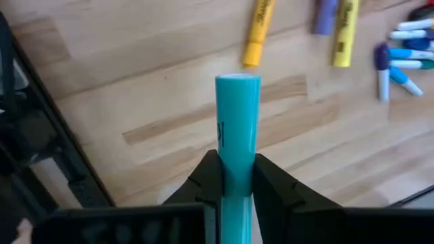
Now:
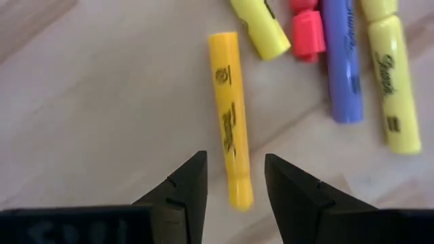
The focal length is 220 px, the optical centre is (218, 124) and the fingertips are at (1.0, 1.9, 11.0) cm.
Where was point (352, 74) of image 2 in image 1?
[334, 4]
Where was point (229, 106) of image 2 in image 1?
out of view
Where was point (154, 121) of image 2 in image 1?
out of view
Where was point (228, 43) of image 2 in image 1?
out of view
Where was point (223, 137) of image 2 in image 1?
[258, 9]
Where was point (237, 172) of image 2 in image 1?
[257, 38]
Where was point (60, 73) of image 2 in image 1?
out of view
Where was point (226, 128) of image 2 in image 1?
[263, 5]
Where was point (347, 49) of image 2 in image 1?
out of view
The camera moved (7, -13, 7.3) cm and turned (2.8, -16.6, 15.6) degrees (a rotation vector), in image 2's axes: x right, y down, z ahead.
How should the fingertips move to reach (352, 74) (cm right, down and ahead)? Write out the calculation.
In image 1: (334, 4)
Lens distortion: small
With the camera's turn undone = (334, 4) rotated by (-2.8, 16.6, -15.6) degrees = (380, -45)
Disparity in y = -45 − 74 = -119 px
Pixels from centre = -45 − 124 = -169 px
Depth = (focal length × move down − pixels from centre × move ahead) / disparity = (220 × (-13) − (-169) × 7.3) / (-119) = (-2860 − (-1233.7)) / (-119) = -1626.3 / (-119) = 13.7 cm
Right of the camera = (x − centre x) × depth / focal length = (352 − 218) × 13.7 / 220 = 8.3 cm
Down from the camera = (y − centre y) × depth / focal length = (74 − 124) × 13.7 / 220 = -3.1 cm
From the fingertips = (right, down, depth) − fingertips = (8.3, -3.1, 13.7) − (1.0, 1.9, 11.0) = (7.3, -5.0, 2.7) cm
Would closing now pinch that exact spot? no
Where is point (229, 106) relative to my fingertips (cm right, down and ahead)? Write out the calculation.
In image 1: out of view, so can't triangulate
Depth by eye ≈ 13.3 cm
Right of the camera = (x − centre x) × depth / focal length = (229 − 218) × 13.3 / 220 = 0.7 cm
Down from the camera = (y − centre y) × depth / focal length = (106 − 124) × 13.3 / 220 = -1.1 cm
From the fingertips = (right, down, depth) − fingertips = (0.7, -1.1, 13.3) − (1.0, 1.9, 11.0) = (-0.3, -3.0, 2.3) cm
Would closing now pinch that exact spot? no
